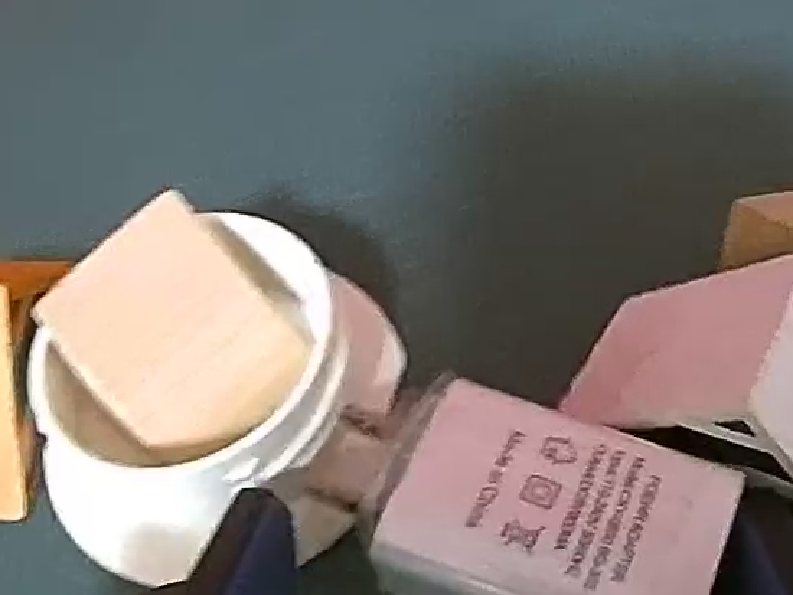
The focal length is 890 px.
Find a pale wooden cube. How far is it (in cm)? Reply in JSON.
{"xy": [170, 342], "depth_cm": 12.5}
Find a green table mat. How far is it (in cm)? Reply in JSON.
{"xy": [509, 10], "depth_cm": 21.9}
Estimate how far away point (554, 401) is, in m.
0.14
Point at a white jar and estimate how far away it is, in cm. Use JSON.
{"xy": [129, 513], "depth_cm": 12.3}
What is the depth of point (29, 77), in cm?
21.6
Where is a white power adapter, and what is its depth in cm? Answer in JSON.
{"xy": [560, 529], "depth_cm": 10.7}
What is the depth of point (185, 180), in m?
0.18
